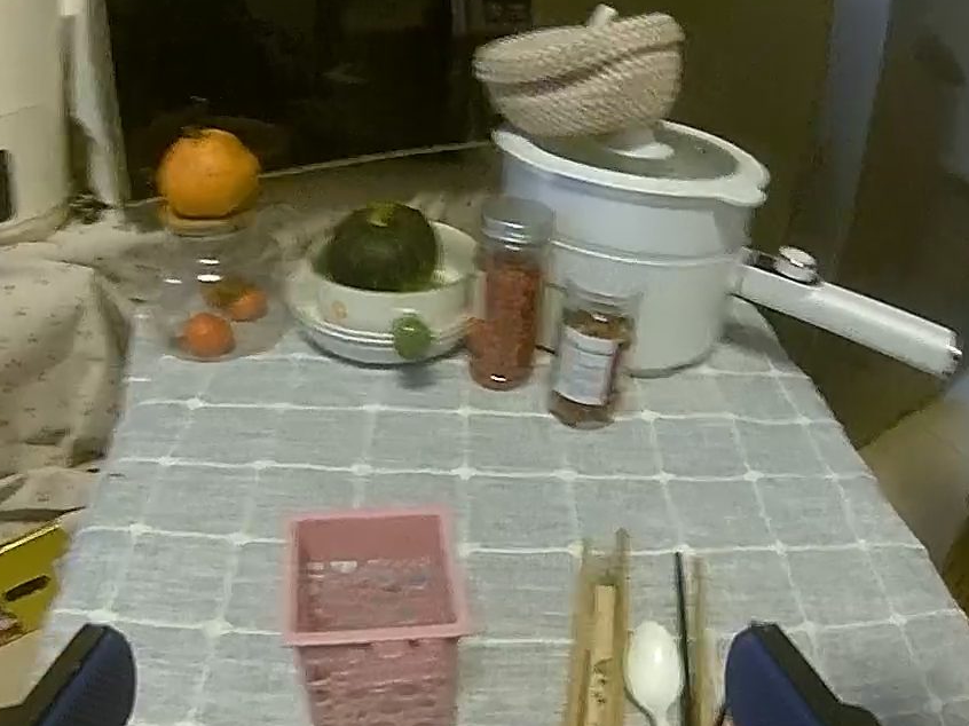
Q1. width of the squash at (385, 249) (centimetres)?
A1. 9.3 centimetres.

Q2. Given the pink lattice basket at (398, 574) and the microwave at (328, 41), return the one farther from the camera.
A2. The microwave.

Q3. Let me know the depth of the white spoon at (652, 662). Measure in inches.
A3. 14.3 inches.

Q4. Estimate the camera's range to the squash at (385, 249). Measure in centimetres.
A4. 56.7 centimetres.

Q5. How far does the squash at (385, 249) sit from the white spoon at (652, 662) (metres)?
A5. 0.381 metres.

